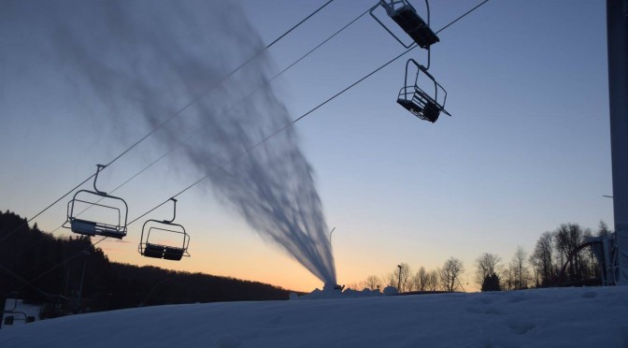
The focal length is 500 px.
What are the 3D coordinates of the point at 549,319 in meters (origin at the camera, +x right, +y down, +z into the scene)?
(2.50, 1.54, 5.34)

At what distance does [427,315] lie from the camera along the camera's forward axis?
5.96 meters

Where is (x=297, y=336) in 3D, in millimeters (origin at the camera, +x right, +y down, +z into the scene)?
(-192, 1905, 5898)

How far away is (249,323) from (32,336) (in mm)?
4297

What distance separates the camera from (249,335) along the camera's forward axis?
6234 millimetres

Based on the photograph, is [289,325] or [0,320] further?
[0,320]

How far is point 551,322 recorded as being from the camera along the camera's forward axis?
5.23 metres

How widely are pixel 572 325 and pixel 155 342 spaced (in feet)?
16.4

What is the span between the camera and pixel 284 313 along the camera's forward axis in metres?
7.00

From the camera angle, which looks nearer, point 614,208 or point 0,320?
point 614,208

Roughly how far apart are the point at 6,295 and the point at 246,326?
2535 cm

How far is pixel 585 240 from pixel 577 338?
1267 cm

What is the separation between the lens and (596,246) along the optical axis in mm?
14227

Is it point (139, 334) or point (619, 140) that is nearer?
point (139, 334)

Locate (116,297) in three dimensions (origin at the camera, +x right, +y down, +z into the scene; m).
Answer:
(-30.49, 18.95, 77.44)

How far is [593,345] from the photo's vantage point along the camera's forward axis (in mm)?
4500

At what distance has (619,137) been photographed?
1086cm

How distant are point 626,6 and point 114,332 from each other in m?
11.9

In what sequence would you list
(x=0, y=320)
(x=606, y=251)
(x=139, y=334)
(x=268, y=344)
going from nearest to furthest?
1. (x=268, y=344)
2. (x=139, y=334)
3. (x=606, y=251)
4. (x=0, y=320)

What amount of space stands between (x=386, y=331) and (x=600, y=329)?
211cm

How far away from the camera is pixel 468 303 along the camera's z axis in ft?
21.2

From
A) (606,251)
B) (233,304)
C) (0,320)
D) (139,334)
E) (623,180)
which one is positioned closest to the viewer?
(139,334)

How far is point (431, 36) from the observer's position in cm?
963
